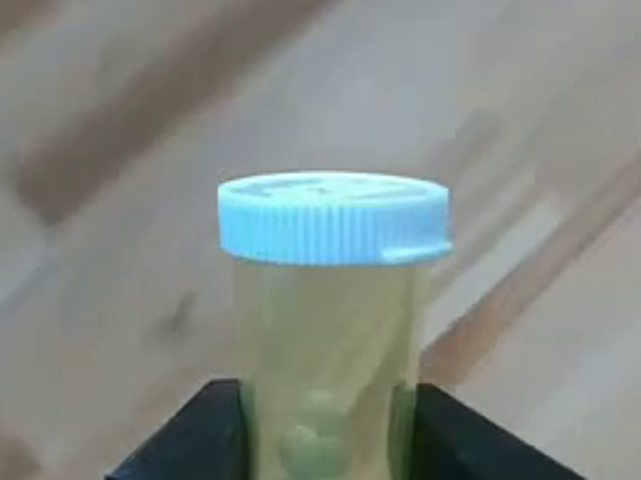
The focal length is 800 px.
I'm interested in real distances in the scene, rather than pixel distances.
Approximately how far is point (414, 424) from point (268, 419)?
0.017 meters

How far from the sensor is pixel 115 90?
0.209 meters

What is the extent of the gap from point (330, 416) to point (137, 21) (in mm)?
150

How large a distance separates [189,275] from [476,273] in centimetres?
8.1

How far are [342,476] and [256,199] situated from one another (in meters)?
0.034

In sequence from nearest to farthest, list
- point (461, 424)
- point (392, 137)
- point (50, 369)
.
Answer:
1. point (461, 424)
2. point (50, 369)
3. point (392, 137)

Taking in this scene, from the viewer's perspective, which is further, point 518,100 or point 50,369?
point 518,100

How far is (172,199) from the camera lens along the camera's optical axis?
21.2cm

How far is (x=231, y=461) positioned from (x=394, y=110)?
0.161 metres

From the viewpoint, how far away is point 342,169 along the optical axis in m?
0.223

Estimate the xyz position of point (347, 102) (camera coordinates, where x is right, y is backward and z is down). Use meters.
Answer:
(0.007, -0.223, -0.037)

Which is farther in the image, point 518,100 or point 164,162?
point 518,100

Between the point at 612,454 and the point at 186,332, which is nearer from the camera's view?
the point at 186,332

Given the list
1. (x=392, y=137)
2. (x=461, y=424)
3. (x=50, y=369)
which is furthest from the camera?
(x=392, y=137)

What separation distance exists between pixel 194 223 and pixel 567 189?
108mm

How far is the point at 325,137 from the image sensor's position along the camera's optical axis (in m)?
0.222

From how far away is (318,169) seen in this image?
22.1 centimetres

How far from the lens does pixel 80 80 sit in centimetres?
20.7

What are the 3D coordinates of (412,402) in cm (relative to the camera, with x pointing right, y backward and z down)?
(1.1, -9.8, 2.0)

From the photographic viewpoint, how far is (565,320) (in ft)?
0.777

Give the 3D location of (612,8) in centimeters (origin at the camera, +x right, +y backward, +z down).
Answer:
(8.4, -24.3, -6.7)

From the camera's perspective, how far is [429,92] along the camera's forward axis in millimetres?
229

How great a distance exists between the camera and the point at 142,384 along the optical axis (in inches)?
8.23
